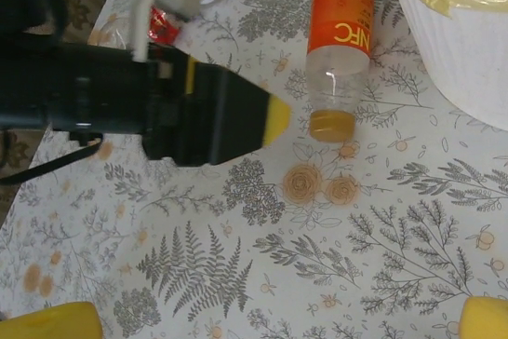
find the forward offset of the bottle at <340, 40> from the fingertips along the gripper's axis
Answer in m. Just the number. 0.262
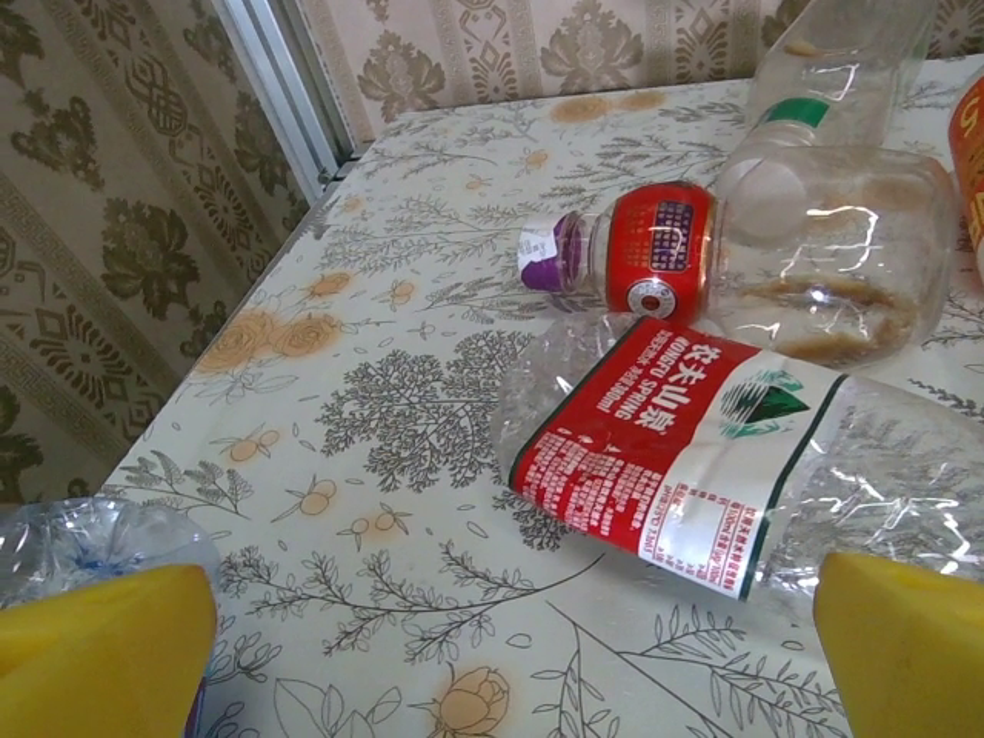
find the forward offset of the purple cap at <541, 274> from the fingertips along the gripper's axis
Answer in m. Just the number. 0.168
